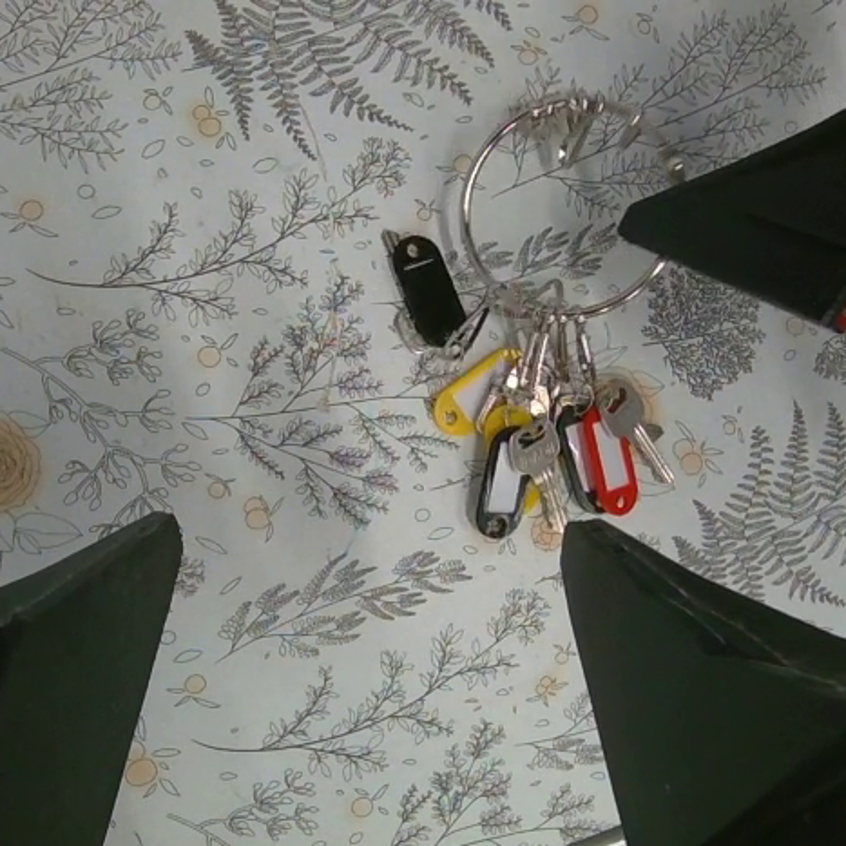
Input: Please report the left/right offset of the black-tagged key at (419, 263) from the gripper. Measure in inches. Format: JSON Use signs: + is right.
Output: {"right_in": 0.7}
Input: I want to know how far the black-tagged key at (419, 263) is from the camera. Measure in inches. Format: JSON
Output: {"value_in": 11.5}
